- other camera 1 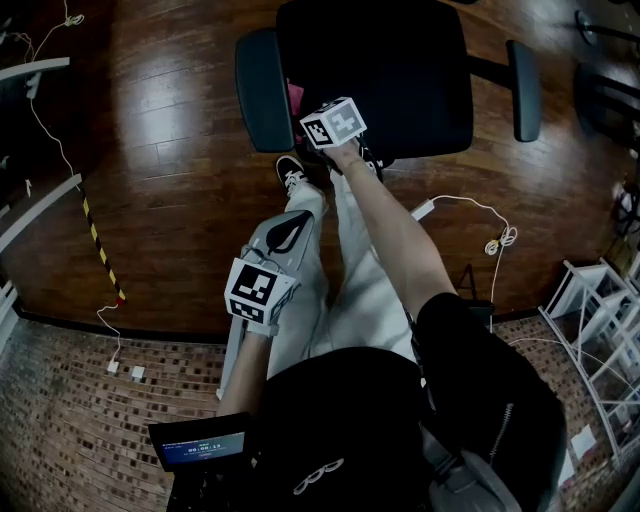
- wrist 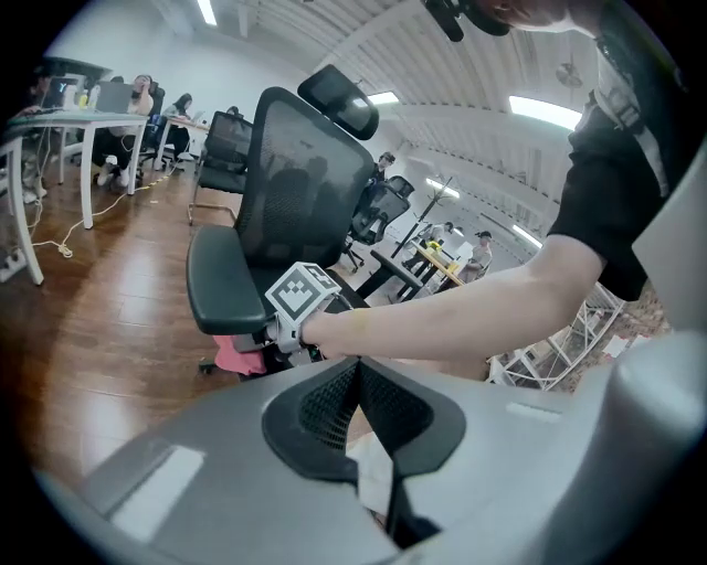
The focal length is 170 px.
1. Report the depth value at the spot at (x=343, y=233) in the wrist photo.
About 0.65 m
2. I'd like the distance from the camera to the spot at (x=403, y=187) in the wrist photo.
About 1.48 m
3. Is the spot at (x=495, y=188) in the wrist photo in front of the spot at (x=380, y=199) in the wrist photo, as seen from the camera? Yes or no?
No
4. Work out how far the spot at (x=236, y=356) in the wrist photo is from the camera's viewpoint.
About 0.22 m
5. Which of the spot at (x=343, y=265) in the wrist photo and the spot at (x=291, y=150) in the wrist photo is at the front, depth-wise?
The spot at (x=291, y=150) in the wrist photo
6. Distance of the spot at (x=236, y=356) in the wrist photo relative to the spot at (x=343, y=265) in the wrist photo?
About 1.84 m
